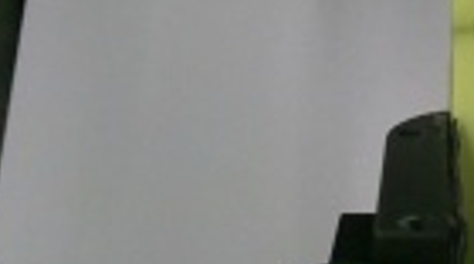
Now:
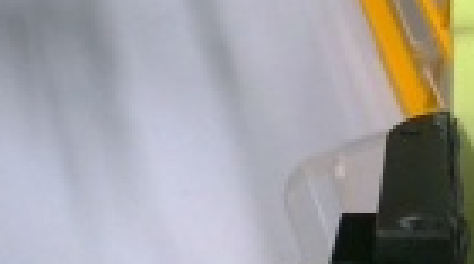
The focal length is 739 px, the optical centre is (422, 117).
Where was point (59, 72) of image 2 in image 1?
out of view
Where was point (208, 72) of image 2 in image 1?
out of view
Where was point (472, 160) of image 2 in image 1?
moved
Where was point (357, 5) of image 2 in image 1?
out of view
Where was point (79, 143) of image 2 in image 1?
out of view
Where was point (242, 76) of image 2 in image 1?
out of view
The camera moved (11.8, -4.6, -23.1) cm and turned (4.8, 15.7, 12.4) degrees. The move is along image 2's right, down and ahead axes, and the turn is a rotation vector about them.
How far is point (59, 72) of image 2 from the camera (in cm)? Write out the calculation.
Same point in image 1: out of view, so can't triangulate
Depth by eye ≈ 49.6 cm
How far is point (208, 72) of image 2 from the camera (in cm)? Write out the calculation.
Same point in image 1: out of view, so can't triangulate
Depth by eye ≈ 50.8 cm
